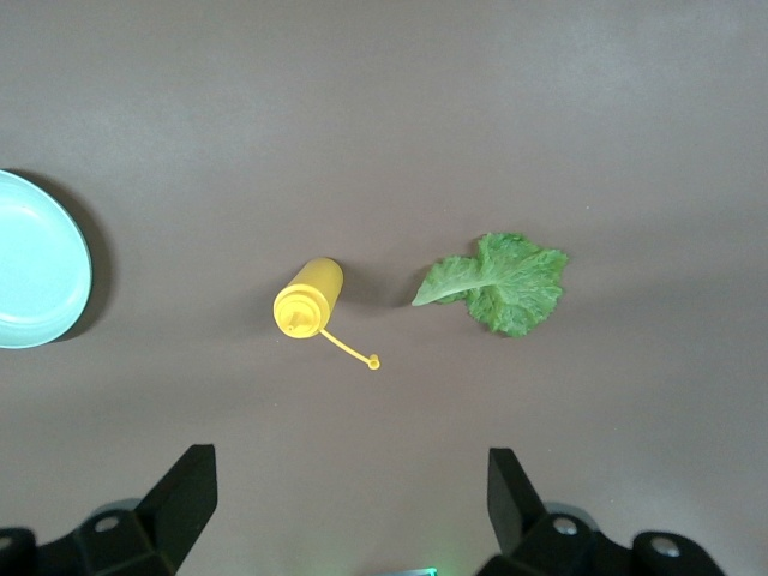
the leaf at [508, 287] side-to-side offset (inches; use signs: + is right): +6
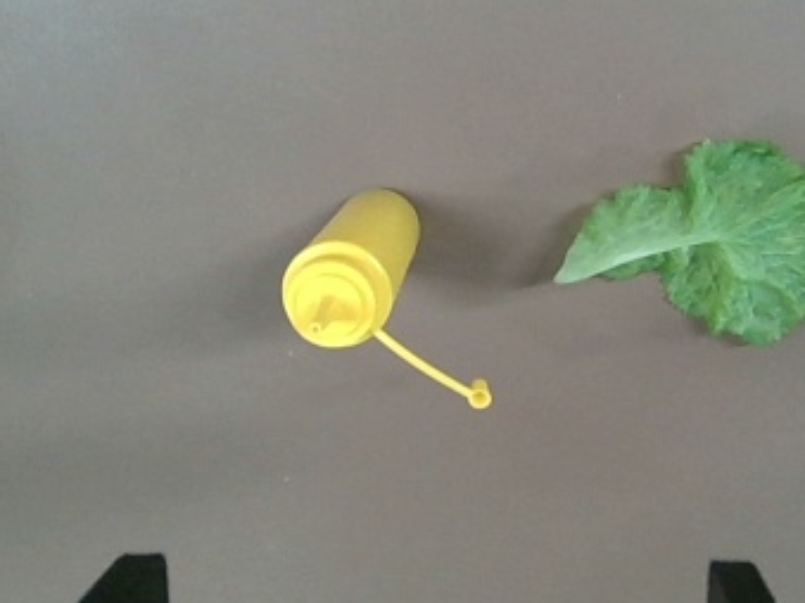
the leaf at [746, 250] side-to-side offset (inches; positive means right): +6
